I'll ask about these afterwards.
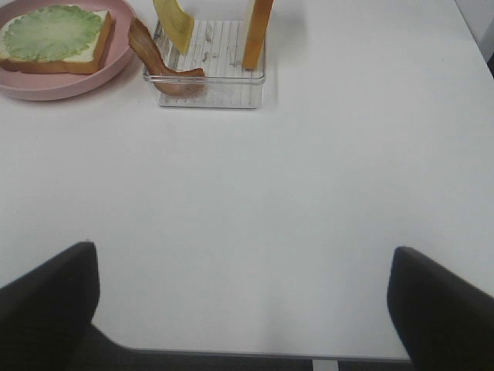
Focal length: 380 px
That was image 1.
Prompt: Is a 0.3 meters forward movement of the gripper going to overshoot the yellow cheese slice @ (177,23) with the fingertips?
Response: No.

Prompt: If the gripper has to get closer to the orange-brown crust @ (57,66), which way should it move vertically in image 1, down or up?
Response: up

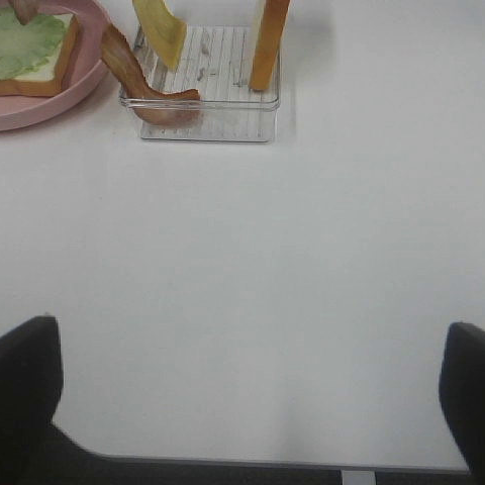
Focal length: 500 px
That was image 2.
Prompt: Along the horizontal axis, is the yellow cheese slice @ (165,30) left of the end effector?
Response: Yes.

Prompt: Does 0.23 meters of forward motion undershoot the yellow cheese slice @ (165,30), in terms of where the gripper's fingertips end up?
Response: Yes.

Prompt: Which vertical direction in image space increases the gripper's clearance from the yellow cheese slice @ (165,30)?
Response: down

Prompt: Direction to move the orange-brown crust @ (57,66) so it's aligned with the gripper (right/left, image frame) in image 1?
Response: right

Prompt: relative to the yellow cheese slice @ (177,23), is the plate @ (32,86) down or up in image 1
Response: down

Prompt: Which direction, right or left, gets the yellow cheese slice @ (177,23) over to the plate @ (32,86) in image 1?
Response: left

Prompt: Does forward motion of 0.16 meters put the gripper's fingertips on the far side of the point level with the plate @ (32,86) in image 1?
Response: No.

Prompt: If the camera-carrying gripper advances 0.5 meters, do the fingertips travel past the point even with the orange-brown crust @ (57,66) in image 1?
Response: Yes.

